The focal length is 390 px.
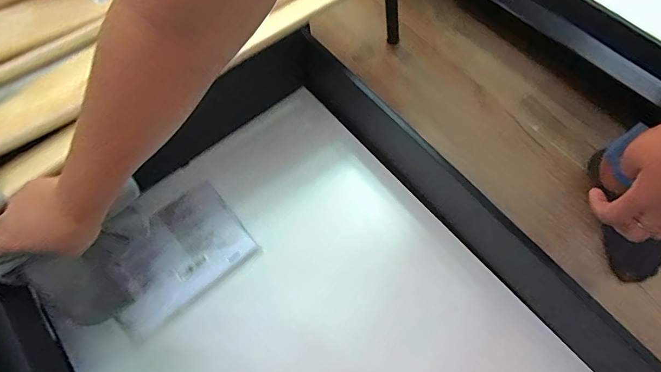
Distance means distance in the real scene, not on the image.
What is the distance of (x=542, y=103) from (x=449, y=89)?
0.187 metres

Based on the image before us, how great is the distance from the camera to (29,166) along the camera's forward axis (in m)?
0.454

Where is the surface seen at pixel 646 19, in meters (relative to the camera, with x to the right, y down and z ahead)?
(0.752, -0.395, 0.917)

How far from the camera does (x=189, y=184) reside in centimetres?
69.3

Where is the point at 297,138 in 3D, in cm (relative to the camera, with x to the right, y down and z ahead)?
(-6.2, -8.9, 74.6)

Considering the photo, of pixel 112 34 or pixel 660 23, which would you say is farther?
pixel 660 23

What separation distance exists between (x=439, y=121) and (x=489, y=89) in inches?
4.73

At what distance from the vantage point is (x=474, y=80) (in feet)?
2.749

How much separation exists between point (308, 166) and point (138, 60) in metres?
0.447

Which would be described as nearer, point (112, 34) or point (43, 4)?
point (112, 34)

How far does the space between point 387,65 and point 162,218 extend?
1.840 feet

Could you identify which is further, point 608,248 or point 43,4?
point 608,248

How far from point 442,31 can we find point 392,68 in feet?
0.429

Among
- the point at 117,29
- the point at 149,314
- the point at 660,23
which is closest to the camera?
the point at 117,29

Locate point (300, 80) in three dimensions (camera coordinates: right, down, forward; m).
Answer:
(-0.057, -0.207, 0.779)

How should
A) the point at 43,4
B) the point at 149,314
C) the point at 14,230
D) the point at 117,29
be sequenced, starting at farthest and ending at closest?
the point at 149,314, the point at 43,4, the point at 14,230, the point at 117,29

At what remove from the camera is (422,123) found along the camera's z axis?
85.9 centimetres

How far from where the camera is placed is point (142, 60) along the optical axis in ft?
0.977

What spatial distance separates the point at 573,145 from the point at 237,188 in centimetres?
61.8

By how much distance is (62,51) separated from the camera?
0.529 meters

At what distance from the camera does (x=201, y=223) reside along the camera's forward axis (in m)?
0.659

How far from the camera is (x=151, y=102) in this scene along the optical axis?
0.325 meters

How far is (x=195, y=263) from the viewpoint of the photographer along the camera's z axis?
0.622 m
